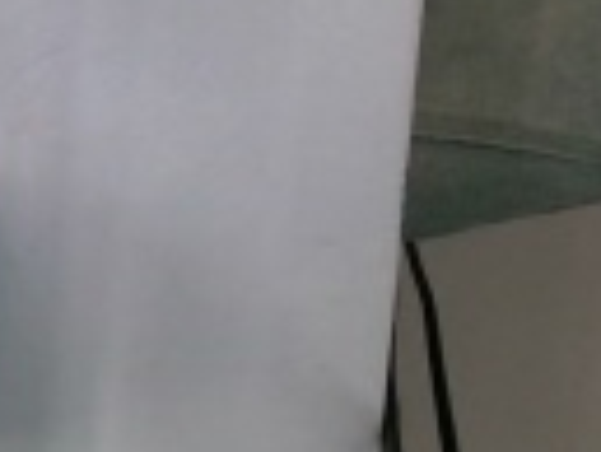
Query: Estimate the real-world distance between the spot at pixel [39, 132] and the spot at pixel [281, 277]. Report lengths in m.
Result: 0.094
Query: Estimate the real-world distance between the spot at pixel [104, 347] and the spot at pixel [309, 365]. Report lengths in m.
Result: 0.071
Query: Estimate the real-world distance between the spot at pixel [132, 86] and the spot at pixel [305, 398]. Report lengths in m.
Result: 0.126
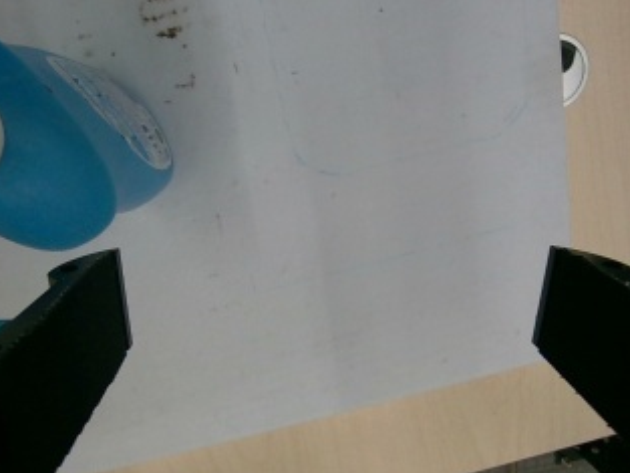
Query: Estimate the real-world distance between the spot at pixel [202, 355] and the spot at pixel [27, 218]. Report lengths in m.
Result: 0.219
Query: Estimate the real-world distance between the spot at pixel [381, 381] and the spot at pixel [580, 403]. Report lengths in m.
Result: 0.207
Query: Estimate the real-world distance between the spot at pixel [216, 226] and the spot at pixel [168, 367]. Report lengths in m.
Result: 0.120
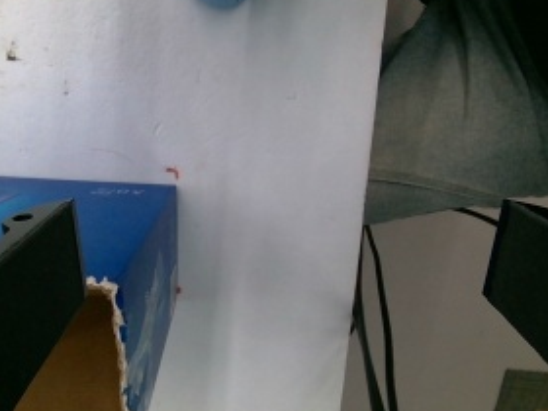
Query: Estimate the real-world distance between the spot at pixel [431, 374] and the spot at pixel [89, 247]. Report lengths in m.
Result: 1.207
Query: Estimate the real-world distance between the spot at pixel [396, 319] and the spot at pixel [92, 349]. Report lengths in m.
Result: 0.982
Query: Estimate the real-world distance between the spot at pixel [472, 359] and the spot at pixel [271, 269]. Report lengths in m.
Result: 1.066
